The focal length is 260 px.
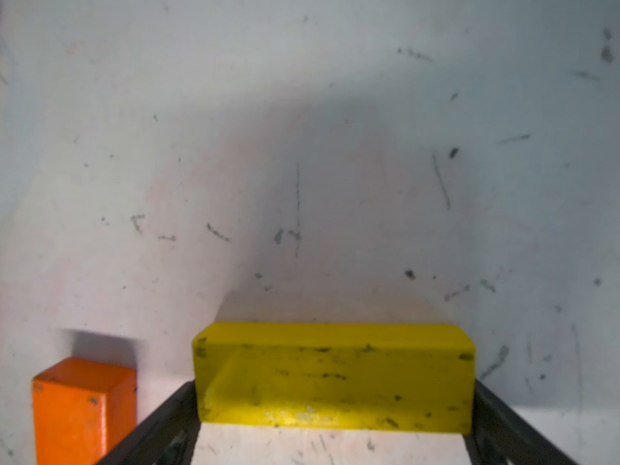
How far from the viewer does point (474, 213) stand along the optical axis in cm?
8.5

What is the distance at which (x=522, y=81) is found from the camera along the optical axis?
0.258 ft

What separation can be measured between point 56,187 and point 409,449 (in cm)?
16.5

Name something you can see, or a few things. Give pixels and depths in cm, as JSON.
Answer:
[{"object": "yellow block", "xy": [333, 378], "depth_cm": 7.9}]

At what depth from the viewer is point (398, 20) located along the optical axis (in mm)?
82

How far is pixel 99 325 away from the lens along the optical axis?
0.109 meters

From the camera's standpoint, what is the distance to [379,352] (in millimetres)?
77

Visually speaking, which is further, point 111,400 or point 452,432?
point 111,400

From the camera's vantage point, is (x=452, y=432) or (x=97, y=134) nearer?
(x=452, y=432)

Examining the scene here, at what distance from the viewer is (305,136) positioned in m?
0.090

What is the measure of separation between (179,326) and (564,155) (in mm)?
145

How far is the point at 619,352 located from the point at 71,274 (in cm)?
20.4

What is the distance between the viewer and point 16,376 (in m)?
0.119

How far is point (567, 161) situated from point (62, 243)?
0.595 ft

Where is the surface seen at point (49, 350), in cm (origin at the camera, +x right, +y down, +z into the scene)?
(-11.0, 4.7, 11.5)

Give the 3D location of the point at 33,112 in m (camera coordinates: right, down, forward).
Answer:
(-0.100, -0.041, 0.102)

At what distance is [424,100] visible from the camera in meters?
0.083
